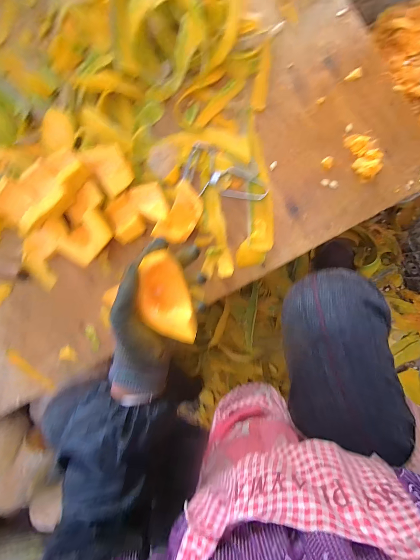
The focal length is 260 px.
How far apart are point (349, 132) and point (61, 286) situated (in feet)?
1.893

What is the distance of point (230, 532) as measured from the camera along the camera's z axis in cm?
21.9

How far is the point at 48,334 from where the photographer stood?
0.503 m

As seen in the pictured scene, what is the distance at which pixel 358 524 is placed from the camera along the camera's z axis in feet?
0.630

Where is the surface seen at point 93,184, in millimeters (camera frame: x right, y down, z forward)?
(-199, -163, 441)

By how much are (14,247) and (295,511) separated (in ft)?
1.935

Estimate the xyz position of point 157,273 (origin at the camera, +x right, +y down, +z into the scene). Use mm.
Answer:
(-62, -7, 308)

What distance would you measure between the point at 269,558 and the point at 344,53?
0.648 metres

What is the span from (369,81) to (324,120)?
90 mm

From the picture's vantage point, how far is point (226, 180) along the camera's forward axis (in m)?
0.443

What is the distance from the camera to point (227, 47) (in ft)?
1.399

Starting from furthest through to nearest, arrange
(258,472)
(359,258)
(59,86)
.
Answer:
1. (359,258)
2. (59,86)
3. (258,472)

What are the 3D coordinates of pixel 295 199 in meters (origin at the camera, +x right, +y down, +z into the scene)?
(0.145, -0.137, 0.442)

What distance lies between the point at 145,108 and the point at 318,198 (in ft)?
1.122

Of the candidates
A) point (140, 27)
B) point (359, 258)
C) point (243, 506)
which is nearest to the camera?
point (243, 506)

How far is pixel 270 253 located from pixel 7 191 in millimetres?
482

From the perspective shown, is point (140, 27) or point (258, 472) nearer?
point (258, 472)

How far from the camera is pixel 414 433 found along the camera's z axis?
1.016ft

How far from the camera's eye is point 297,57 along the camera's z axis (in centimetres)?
43.5

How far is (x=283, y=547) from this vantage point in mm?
193

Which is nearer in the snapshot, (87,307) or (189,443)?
(189,443)

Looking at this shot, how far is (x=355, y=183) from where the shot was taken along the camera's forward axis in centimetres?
42.7
